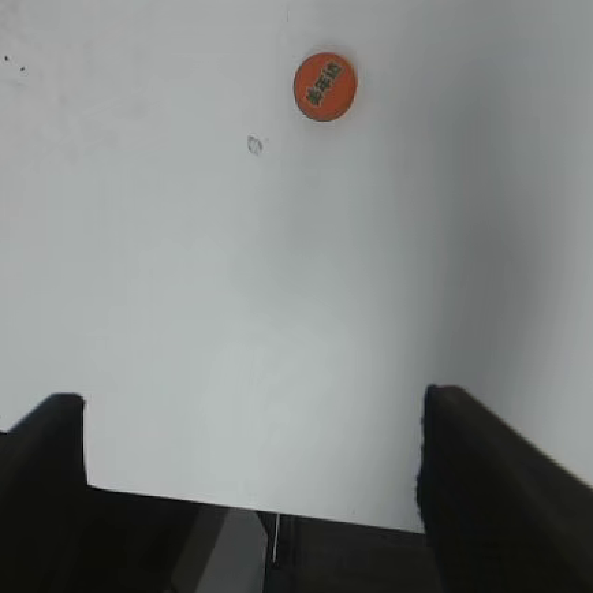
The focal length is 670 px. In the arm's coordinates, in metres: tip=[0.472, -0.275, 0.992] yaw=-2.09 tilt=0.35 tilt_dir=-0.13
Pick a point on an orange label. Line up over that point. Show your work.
Orange label: at (327, 81)
Going straight down, the gripper lands at: (304, 309)
Offset right in the image: about 0.011 m
Offset up in the image: about 0.106 m
Image right, in the arm's axes = (cos(yaw), sin(yaw)) = (cos(-2.09), sin(-2.09)) = (-0.496, -0.868)
Image up, in the arm's axes = (-sin(yaw), cos(yaw)) = (0.868, -0.496)
Move = offset right * image right + offset up * image up = 0.011 * (-0.496, -0.868) + 0.106 * (0.868, -0.496) = (0.087, -0.062) m
Target = tip + move = (0.472, -0.275) + (0.087, -0.062) = (0.559, -0.337) m
Length of the move = sqrt(0.087^2 + (-0.062)^2) = 0.107 m
Already lined up (within 0.02 m)? 0.107 >= 0.02, so no
